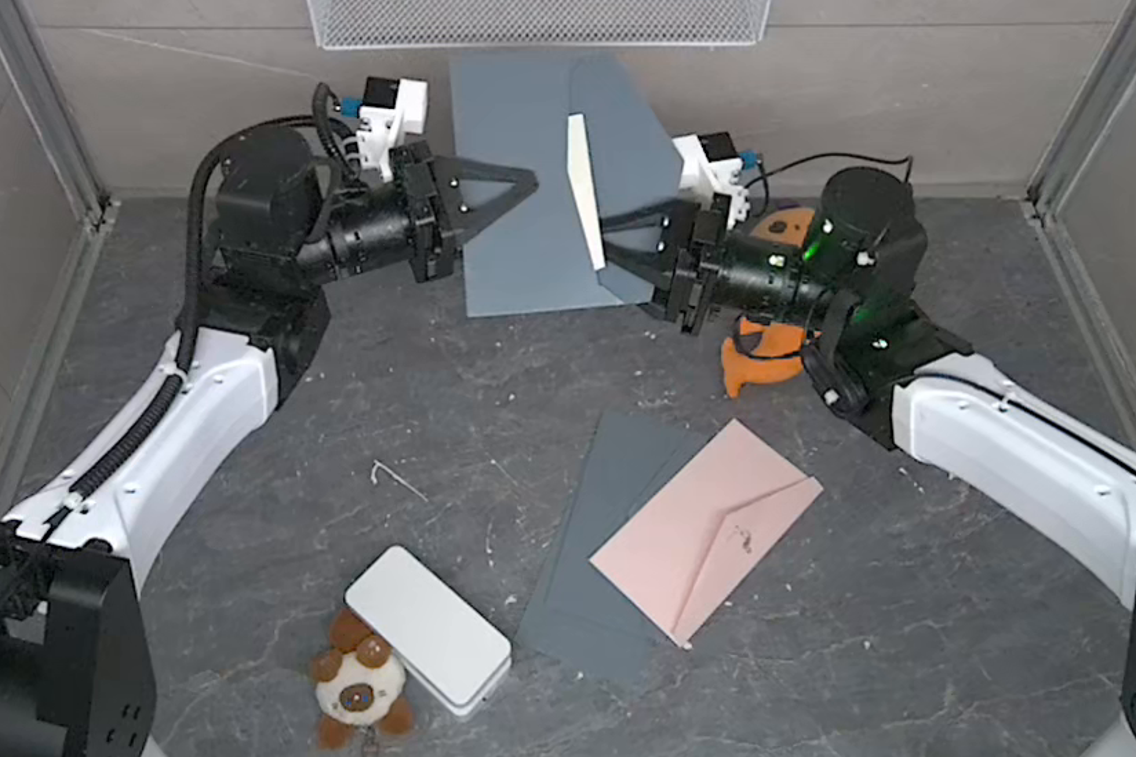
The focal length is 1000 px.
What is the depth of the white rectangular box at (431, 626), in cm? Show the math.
True span ≈ 16.9 cm
Edges: (360, 554), (502, 697)
Apparent span = √((502 - 360)² + (697 - 554)²) = 202 px
Distance = focal length × true span / apparent span = 1000 × 16.9 / 202 = 83.7 cm
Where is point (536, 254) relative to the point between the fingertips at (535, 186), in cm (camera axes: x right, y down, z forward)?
0.1, 5.0, -2.6
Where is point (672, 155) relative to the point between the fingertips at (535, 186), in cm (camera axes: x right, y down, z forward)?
10.2, -2.5, 1.4
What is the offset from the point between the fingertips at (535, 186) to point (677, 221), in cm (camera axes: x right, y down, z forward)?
9.8, 2.8, -3.8
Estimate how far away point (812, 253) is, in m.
0.655
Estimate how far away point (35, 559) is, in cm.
47.4
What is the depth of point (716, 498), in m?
0.964
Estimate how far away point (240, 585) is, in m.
0.924
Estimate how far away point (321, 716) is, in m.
0.835
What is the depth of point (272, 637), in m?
0.890
